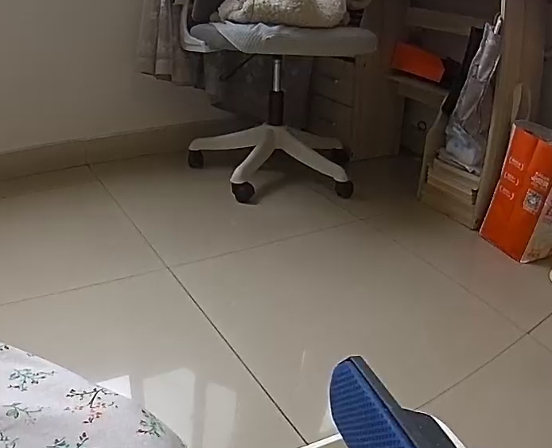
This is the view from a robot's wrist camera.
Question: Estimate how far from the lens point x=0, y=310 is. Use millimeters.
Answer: 880 mm

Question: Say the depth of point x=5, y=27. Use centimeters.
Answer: 129.4 cm

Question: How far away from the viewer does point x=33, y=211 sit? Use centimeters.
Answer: 128.1 cm

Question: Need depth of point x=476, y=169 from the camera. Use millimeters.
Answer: 1362 mm

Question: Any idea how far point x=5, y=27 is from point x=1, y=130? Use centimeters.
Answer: 35.0 cm

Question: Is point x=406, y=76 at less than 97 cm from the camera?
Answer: No

